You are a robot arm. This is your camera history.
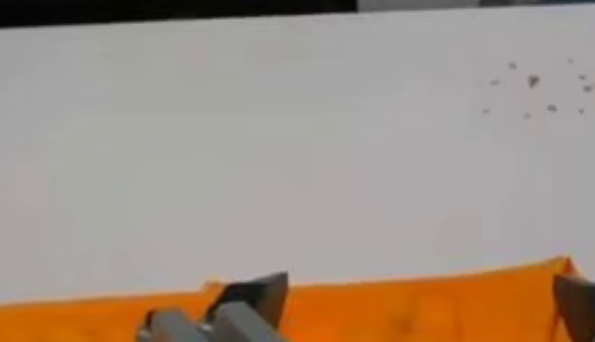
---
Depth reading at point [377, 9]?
65.8 inches
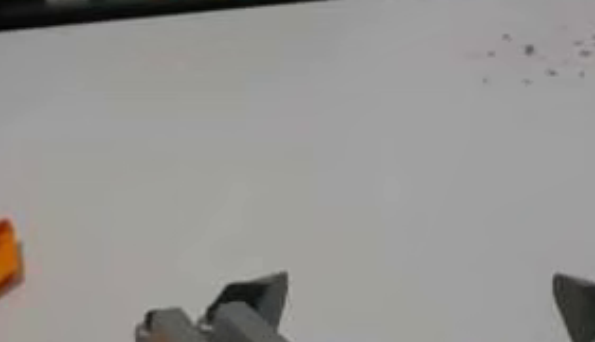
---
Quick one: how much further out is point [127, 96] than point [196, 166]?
4.2 inches
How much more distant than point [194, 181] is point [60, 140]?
2.9 inches
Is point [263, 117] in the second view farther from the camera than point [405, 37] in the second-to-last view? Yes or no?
no
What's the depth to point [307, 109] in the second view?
19.2 inches
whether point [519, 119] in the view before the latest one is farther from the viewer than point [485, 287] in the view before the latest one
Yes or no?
yes
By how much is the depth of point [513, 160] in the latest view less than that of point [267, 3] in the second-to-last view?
64.2 inches
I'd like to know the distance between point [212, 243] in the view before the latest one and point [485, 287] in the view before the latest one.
6.4 inches
